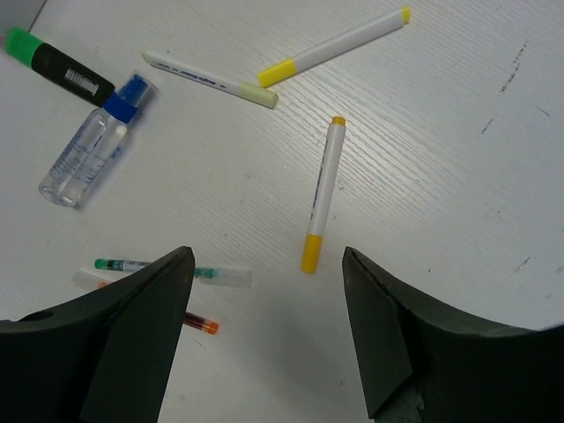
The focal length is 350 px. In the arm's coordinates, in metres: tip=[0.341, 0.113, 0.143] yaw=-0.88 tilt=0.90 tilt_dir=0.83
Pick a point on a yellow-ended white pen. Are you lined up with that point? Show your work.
Yellow-ended white pen: pixel (336, 134)
Going straight down, the gripper lands at: (302, 237)
Offset right in the image ≈ 0.025 m
Offset up in the image ≈ 0.079 m
Image right, in the arm's axes = (cos(yaw), sin(yaw)) = (cos(-0.88), sin(-0.88)) = (0.637, -0.771)
Image up, in the arm's axes = (-sin(yaw), cos(yaw)) = (0.771, 0.637)
Move = offset right × image right + offset up × image up = 0.025 × (0.637, -0.771) + 0.079 × (0.771, 0.637) = (0.077, 0.031) m
Goal = tip + move = (0.341, 0.113) + (0.077, 0.031) = (0.418, 0.144) m
Length of the move = √(0.077² + 0.031²) = 0.083 m
Lined up (within 0.02 m)? 0.083 ≥ 0.02, so no
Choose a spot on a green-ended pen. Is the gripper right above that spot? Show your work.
Green-ended pen: pixel (40, 56)
Going straight down, the gripper lands at: (302, 237)
Offset right in the image ≈ -0.230 m
Offset up in the image ≈ 0.155 m
Image right, in the arm's axes = (cos(yaw), sin(yaw)) = (cos(-0.88), sin(-0.88)) = (0.637, -0.771)
Image up, in the arm's axes = (-sin(yaw), cos(yaw)) = (0.771, 0.637)
Move = offset right × image right + offset up × image up = -0.230 × (0.637, -0.771) + 0.155 × (0.771, 0.637) = (-0.027, 0.276) m
Goal = tip + move = (0.341, 0.113) + (-0.027, 0.276) = (0.314, 0.389) m
Length of the move = √((-0.027)² + 0.276²) = 0.277 m
Lined up (within 0.02 m)? 0.277 ≥ 0.02, so no
